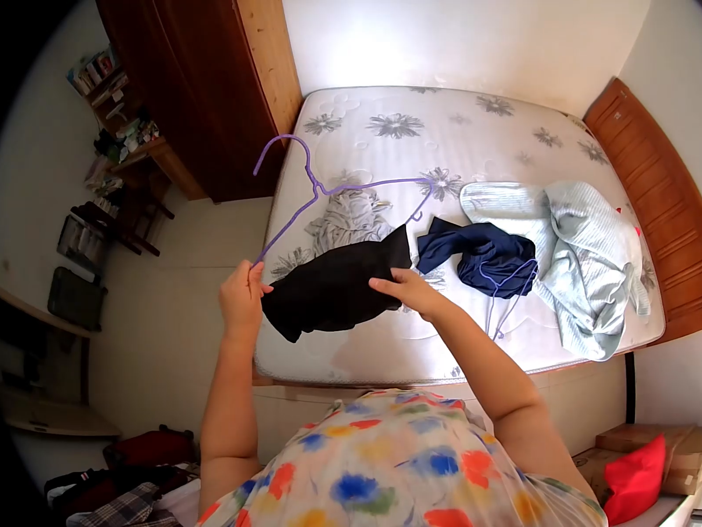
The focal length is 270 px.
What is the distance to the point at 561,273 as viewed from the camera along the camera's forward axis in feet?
2.954

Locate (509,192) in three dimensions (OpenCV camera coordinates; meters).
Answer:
(0.773, -0.364, 1.138)

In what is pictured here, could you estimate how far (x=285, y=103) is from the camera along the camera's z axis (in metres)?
1.362

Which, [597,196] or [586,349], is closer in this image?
[586,349]

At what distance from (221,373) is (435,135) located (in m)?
1.463

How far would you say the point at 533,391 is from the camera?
0.945 ft

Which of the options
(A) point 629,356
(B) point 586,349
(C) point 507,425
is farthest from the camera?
(A) point 629,356

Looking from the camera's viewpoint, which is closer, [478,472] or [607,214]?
[478,472]

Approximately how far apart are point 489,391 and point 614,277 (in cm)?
101.1

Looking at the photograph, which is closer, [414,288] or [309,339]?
[414,288]

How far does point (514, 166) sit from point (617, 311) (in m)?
0.921

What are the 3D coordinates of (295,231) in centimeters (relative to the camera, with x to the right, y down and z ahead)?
(-24.1, -13.7, 113.7)

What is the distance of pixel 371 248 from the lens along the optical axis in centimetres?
45.9

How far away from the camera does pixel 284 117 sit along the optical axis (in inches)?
55.38

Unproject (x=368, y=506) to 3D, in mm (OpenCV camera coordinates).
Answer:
(7, 221, 170)

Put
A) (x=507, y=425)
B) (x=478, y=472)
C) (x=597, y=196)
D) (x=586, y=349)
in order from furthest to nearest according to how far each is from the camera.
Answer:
(x=597, y=196) > (x=586, y=349) > (x=507, y=425) > (x=478, y=472)

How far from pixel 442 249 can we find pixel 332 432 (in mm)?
879

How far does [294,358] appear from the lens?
936 mm

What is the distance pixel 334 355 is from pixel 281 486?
0.730 meters

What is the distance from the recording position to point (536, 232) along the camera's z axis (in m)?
1.012

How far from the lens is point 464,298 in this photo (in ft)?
3.137

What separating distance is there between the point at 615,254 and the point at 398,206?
1060 millimetres

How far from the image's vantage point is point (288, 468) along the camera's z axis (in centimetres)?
23.7
